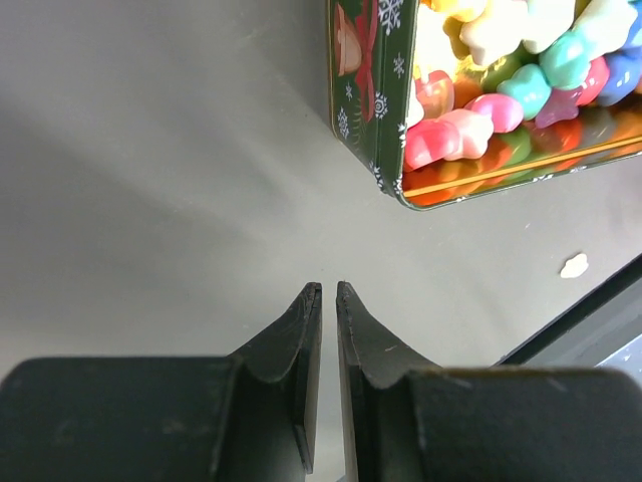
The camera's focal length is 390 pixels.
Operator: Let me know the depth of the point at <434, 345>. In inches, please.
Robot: About 11.4in.
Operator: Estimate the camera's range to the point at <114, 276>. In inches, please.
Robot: About 6.3in.
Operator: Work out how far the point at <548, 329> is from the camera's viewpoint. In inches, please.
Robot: About 14.6in.
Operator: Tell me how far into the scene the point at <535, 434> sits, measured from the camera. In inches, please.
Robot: About 1.2in.
